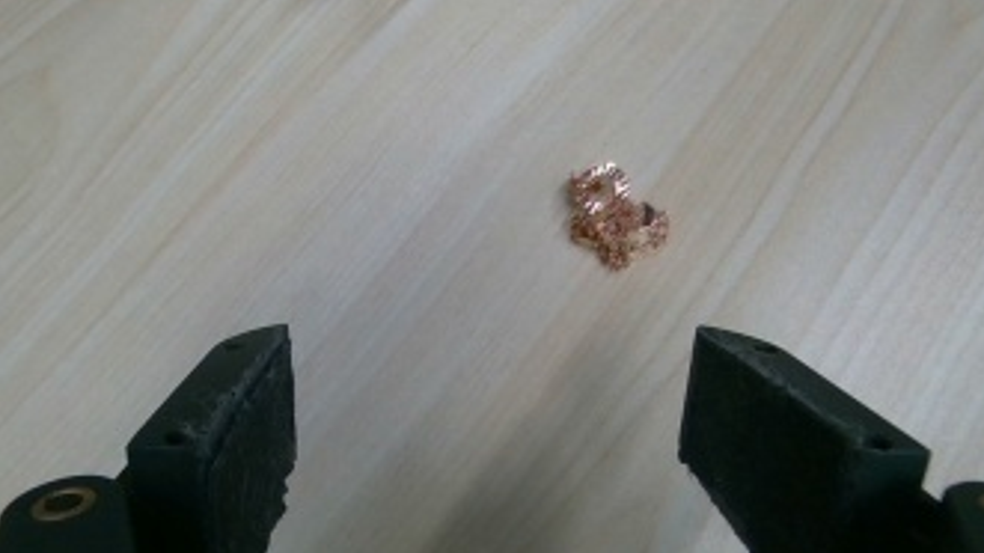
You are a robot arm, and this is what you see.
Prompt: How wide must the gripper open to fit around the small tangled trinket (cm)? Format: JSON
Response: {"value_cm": 1.6}

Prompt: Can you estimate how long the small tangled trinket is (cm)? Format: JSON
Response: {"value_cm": 2.4}

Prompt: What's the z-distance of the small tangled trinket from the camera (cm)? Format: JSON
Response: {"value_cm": 14.8}

